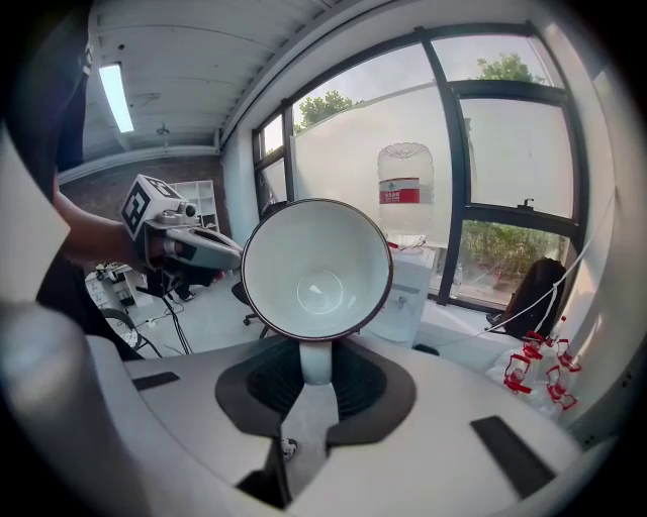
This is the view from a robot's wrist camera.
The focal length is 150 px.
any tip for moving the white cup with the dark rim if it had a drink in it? keep it upright and move slowly
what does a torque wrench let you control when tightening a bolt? how much torque is applied
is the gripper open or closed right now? closed, holding something
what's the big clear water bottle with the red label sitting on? the white water dispenser
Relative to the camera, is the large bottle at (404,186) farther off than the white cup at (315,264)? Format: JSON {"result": true}
